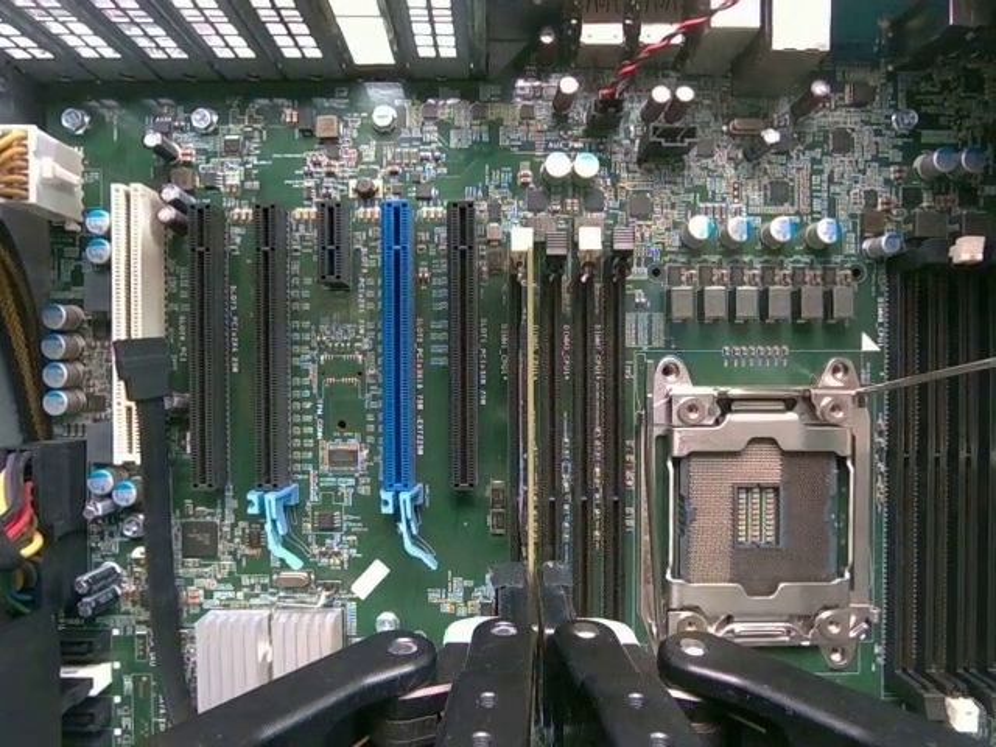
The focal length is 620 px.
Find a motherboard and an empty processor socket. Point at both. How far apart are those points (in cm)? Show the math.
Motherboard: pixel (350, 358), depth ≈ 19.9 cm
Empty processor socket: pixel (757, 514), depth ≈ 19.8 cm
Gap in the image plane ≈ 14.1 cm
Depth gap = 19.9 − 19.8 = 0.1 cm
Distance = √(gap in the image plane² + depth gap²) = √(14.1² + 0.1²) = 14.1 cm
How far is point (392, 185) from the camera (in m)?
0.199
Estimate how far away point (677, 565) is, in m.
0.197
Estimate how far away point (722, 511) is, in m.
0.198
